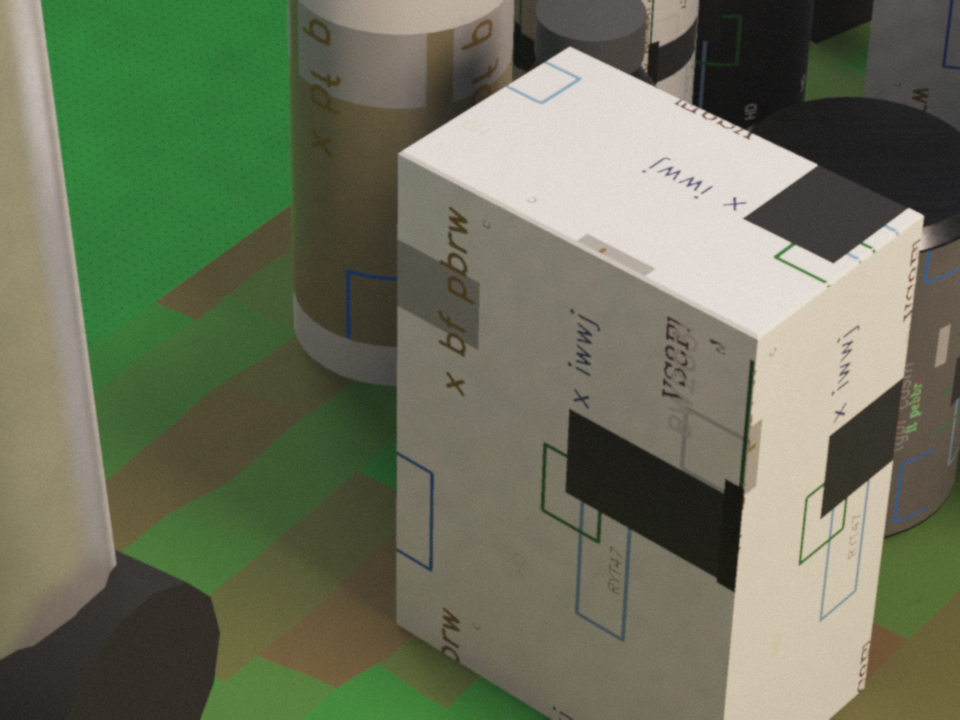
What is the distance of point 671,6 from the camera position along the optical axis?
96.5cm

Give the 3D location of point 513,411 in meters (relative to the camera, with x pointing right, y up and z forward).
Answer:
(0.008, -0.013, 0.822)

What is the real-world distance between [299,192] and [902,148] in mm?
183

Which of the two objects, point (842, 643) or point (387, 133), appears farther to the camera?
point (387, 133)

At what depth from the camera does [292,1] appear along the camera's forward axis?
92.8 centimetres

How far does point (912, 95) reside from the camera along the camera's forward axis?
1015 millimetres

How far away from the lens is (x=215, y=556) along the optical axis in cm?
92.4

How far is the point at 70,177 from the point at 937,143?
4.680 ft

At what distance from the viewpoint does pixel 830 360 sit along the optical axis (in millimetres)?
782

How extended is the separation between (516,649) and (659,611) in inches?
2.45

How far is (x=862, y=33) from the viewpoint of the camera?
3.772 feet

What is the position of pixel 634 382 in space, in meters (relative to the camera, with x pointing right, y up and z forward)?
(0.037, -0.005, 0.785)

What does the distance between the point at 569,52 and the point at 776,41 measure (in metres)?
0.197

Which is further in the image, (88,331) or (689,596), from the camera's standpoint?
(88,331)

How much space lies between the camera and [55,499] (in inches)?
27.40

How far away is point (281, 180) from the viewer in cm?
226.6

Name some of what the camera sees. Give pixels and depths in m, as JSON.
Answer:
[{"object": "box", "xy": [643, 404], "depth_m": 0.787}]

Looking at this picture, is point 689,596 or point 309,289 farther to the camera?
point 309,289
